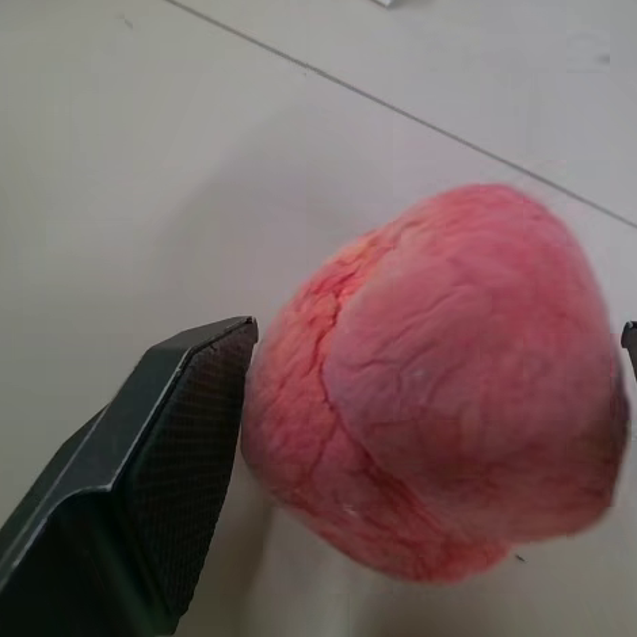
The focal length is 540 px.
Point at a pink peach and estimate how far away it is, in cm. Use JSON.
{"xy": [447, 381], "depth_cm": 6.8}
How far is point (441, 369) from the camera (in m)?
0.068
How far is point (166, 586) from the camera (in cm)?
6.5
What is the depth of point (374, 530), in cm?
7.5
